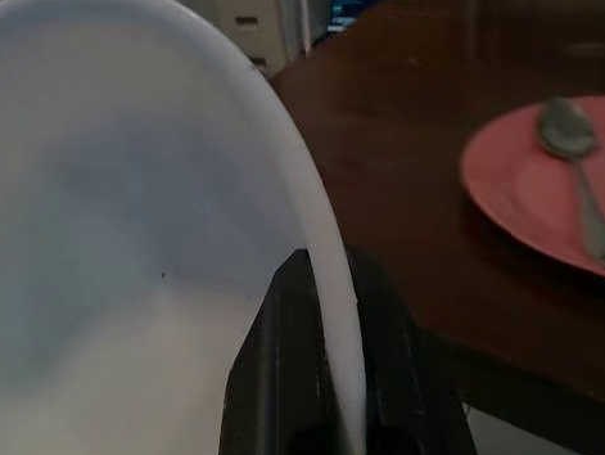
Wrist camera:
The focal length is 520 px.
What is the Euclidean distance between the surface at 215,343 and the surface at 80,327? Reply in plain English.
4.6 centimeters
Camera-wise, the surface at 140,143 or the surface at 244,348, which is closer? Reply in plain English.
The surface at 244,348 is closest.
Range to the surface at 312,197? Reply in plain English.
The camera is 7.4 centimeters from the surface at 312,197.
